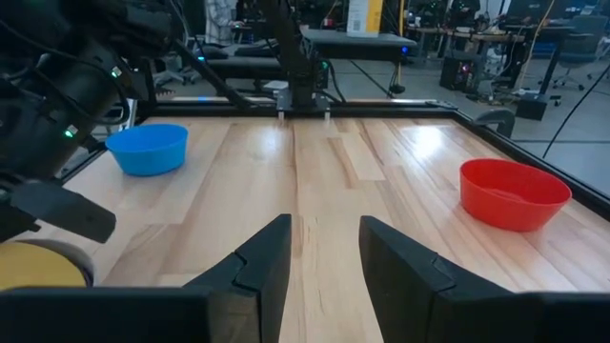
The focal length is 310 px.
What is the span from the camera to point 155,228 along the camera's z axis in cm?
35.7

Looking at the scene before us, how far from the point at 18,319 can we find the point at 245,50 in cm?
123.6

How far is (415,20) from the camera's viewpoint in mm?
4716

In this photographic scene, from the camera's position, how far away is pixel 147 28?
25.9cm

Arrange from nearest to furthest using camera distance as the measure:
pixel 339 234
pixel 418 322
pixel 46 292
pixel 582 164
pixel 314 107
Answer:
pixel 46 292
pixel 418 322
pixel 339 234
pixel 314 107
pixel 582 164

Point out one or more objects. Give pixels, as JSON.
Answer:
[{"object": "light blue bowl", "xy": [148, 149]}, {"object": "red bowl", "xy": [513, 193]}]

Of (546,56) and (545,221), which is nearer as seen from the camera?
(545,221)

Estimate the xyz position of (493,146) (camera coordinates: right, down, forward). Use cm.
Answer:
(37.4, -5.2, 60.0)

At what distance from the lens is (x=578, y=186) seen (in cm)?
43.2

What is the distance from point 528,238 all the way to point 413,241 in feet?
1.183

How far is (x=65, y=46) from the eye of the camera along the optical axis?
21.8cm

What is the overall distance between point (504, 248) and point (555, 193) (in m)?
0.106

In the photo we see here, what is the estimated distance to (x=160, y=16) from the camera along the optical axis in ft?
0.877

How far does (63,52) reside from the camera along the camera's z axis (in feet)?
0.687

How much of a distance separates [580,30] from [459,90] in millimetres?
1382

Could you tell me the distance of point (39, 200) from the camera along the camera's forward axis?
0.594 ft

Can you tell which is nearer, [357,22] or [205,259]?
[205,259]

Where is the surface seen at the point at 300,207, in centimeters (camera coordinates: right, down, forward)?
(-0.2, 4.4, 40.0)
